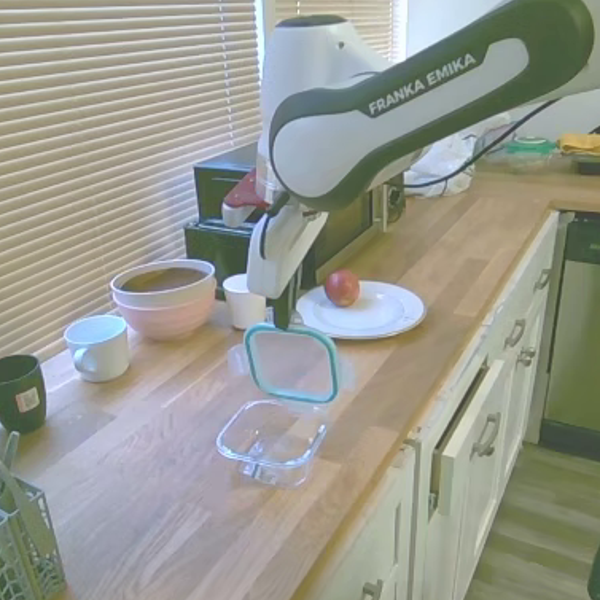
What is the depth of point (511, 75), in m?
0.41
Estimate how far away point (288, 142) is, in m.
0.50
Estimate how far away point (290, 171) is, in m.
0.51
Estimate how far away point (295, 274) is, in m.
0.73
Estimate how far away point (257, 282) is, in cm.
64.1
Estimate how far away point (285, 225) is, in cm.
62.6
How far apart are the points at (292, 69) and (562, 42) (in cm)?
25.1
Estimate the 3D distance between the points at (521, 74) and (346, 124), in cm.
12.6
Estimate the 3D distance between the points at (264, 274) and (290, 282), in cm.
9.6
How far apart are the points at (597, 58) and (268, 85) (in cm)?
29.4
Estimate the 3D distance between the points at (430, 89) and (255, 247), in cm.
24.5
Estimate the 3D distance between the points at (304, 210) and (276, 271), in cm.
7.4
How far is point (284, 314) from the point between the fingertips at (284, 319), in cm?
1.9
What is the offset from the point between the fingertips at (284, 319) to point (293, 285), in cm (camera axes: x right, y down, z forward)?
1.1, -3.9, -4.5
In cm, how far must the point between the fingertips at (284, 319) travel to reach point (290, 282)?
7.3
